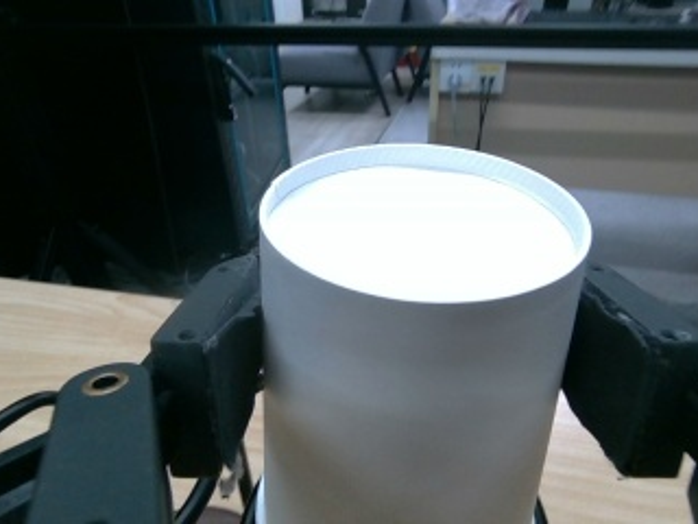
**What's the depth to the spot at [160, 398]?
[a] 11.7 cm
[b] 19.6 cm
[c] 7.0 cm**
[c]

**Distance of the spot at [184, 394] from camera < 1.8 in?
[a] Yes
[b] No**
[b]

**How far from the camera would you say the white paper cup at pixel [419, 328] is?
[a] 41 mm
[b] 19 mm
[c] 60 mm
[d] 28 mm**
[c]

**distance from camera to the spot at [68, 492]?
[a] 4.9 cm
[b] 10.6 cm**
[a]

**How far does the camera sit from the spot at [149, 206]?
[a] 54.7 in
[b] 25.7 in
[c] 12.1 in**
[a]

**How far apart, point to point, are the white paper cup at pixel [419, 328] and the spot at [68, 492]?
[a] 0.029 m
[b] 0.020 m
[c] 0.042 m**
[c]

